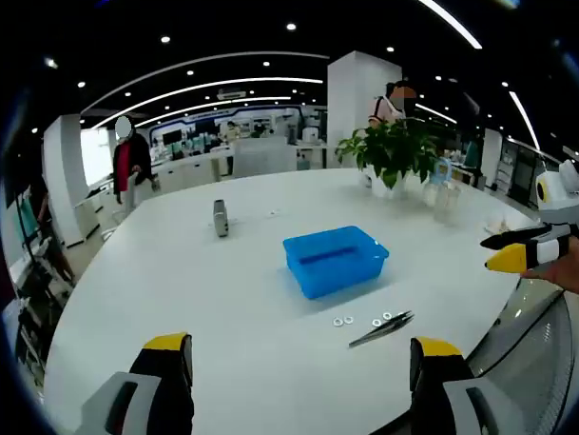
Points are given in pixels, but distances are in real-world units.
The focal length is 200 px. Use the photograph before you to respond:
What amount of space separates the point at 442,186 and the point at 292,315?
605mm

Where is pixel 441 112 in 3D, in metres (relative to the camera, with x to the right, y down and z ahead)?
(3.913, -2.966, 3.673)

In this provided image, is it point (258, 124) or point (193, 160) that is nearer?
point (193, 160)

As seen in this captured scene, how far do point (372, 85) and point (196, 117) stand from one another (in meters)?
4.370

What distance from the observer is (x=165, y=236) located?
54.0cm

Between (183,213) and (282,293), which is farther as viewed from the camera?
(183,213)

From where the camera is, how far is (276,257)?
0.425 meters

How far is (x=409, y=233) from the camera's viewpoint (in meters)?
0.494

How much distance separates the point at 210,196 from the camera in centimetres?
85.1

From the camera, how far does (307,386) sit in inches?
6.95

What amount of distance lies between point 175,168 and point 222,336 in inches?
103.45

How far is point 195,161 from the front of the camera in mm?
2374

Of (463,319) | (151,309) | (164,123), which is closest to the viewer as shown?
(463,319)

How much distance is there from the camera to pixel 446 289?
0.290m

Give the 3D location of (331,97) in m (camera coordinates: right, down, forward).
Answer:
(0.730, -2.274, 3.239)

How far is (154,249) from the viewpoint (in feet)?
1.546

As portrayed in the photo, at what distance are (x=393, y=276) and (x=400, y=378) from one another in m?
0.212

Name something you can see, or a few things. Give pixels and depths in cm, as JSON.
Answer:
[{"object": "tweezers", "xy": [379, 329], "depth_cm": 24.2}, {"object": "container", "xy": [335, 261], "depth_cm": 39.8}]
